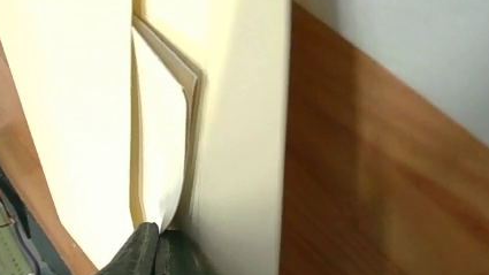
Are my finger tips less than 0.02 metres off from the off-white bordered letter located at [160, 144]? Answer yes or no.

no

